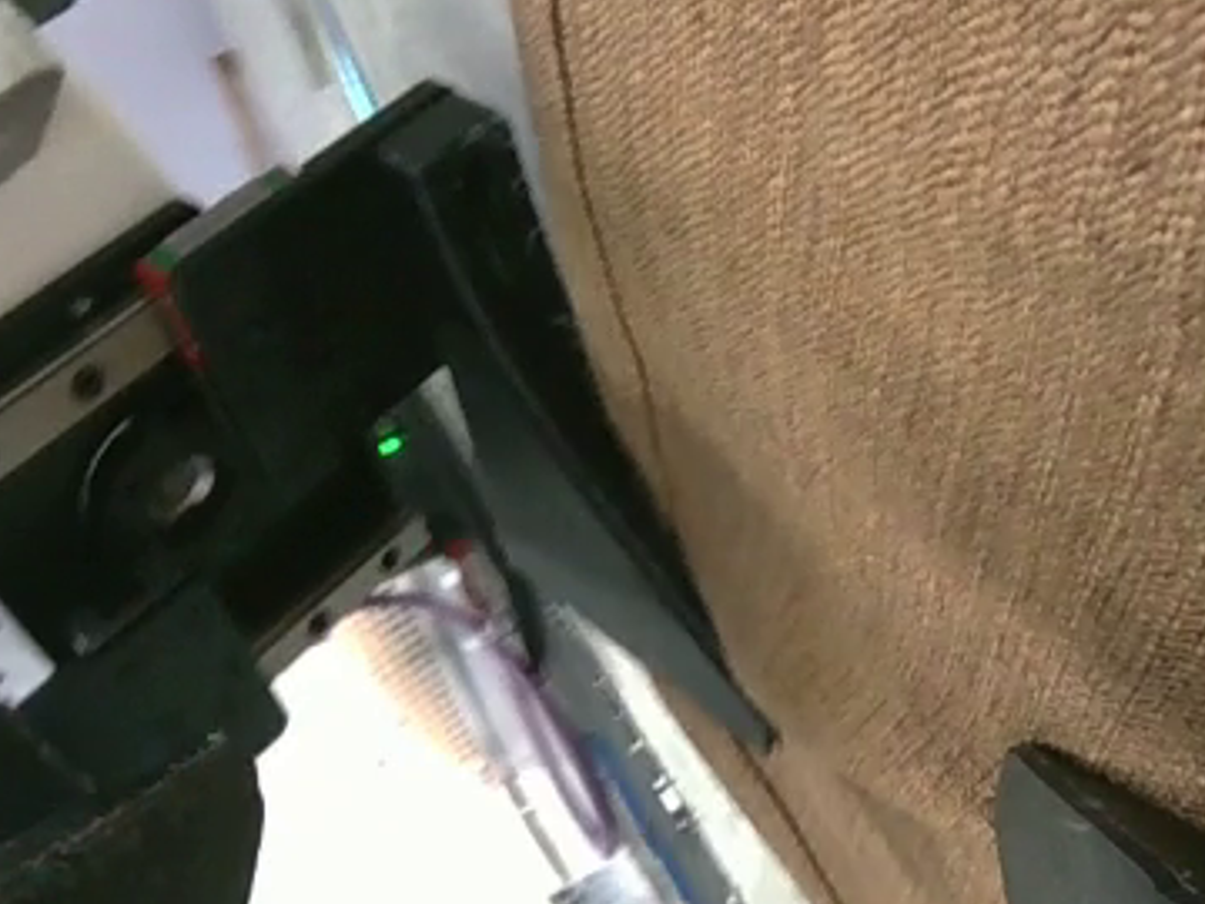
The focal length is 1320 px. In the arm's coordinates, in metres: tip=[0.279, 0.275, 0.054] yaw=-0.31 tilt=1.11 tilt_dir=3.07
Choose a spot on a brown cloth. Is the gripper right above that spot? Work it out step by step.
Brown cloth: pixel (1139, 249)
Where the gripper would land: (933, 628)
Offset right in the image ≈ 0.005 m
Offset up in the image ≈ 0.068 m
Image right, in the arm's axes = (cos(yaw), sin(yaw)) = (cos(-0.31), sin(-0.31)) = (0.952, -0.305)
Image up, in the arm's axes = (-sin(yaw), cos(yaw)) = (0.305, 0.952)
Move = offset right × image right + offset up × image up = 0.005 × (0.952, -0.305) + 0.068 × (0.305, 0.952) = (0.026, 0.063) m
Target = tip + move = (0.279, 0.275) + (0.026, 0.063) = (0.305, 0.338) m
Length of the move = √(0.026² + 0.063²) = 0.068 m
Lined up (within 0.02 m)? 0.068 ≥ 0.02, so no
